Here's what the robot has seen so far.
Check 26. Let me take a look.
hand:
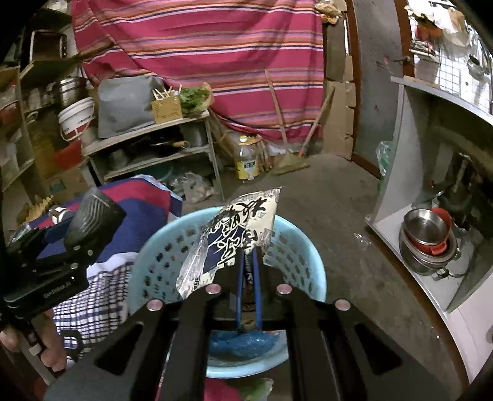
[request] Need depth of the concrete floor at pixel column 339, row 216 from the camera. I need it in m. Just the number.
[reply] 0.992
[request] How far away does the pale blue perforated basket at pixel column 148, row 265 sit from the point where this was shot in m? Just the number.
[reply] 0.239
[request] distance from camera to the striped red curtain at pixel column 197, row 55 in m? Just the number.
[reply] 0.958
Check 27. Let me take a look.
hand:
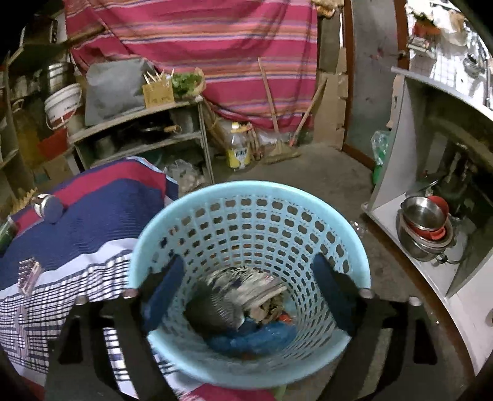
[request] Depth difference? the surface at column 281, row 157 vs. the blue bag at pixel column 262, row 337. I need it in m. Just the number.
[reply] 1.157
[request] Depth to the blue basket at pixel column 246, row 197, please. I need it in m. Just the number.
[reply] 0.278
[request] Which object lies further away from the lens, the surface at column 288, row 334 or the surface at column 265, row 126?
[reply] surface at column 265, row 126
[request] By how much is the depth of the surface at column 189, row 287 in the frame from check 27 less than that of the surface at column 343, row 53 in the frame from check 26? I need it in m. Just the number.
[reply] 0.761
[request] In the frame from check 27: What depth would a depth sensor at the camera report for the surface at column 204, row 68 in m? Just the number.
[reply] 1.024
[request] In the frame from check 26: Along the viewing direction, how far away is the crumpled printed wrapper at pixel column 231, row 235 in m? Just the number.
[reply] 0.147
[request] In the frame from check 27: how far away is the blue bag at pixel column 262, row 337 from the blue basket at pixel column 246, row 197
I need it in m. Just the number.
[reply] 0.218
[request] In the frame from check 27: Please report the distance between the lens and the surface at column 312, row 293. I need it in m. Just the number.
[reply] 0.264
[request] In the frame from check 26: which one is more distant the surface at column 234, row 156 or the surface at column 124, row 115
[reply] surface at column 234, row 156
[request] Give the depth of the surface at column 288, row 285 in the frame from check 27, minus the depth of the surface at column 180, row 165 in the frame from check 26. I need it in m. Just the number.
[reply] -0.879
